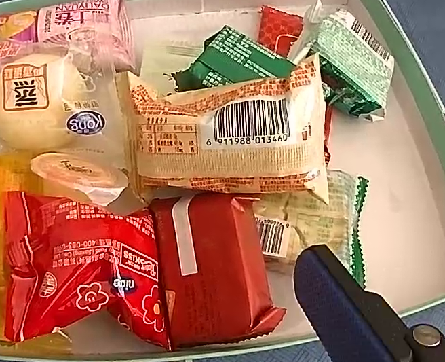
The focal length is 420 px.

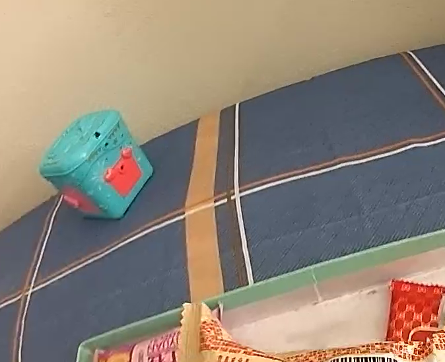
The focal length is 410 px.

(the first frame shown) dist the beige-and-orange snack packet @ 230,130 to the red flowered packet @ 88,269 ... 0.078 meters.
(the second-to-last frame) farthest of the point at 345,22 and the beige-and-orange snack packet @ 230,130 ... The point at 345,22.
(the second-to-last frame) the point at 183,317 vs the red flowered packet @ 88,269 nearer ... The red flowered packet @ 88,269.
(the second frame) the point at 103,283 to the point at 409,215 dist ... 0.246 meters.
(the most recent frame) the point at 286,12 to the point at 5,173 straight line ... 0.413 meters.
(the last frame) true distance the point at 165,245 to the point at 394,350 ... 0.245 meters.
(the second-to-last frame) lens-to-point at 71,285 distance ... 0.148 meters.
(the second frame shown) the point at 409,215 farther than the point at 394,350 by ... 0.151 meters.
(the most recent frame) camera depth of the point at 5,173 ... 0.524 meters.
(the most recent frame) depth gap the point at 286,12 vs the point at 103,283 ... 0.096 meters.
